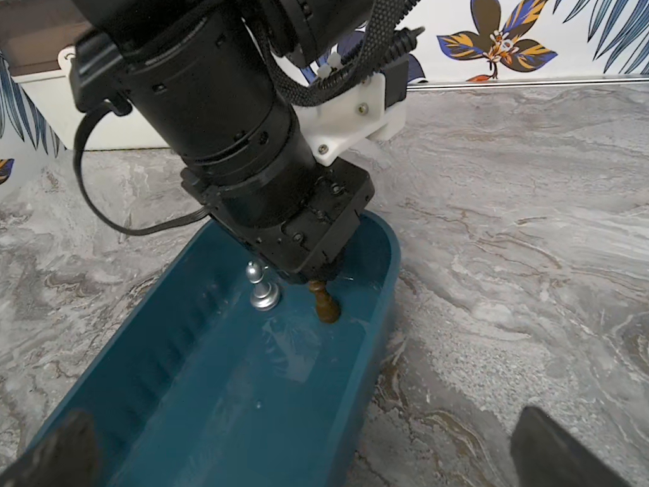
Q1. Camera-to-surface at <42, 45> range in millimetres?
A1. 536 mm.

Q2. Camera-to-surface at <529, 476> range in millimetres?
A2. 99 mm.

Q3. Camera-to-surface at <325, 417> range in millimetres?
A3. 284 mm.

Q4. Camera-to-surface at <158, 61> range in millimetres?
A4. 153 mm.

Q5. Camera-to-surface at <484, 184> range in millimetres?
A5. 402 mm.

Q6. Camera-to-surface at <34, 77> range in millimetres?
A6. 575 mm.

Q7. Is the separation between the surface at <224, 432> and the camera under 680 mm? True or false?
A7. True.

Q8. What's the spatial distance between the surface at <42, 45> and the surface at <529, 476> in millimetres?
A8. 679 mm.

